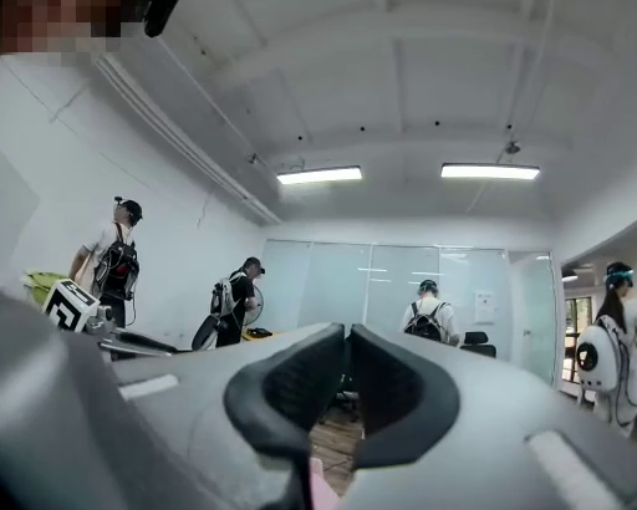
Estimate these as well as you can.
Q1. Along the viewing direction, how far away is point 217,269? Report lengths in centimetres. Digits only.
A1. 330.3

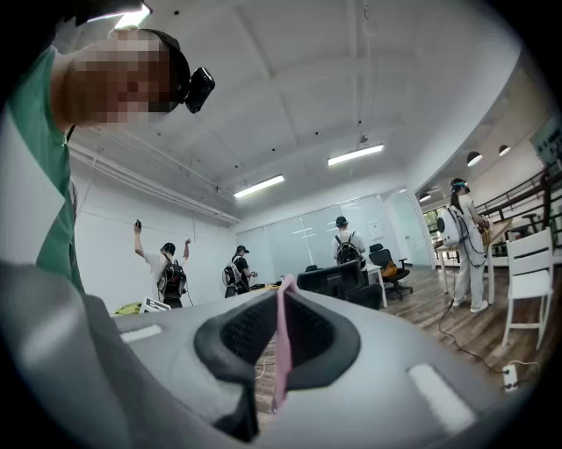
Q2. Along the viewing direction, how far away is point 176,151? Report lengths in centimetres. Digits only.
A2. 233.1

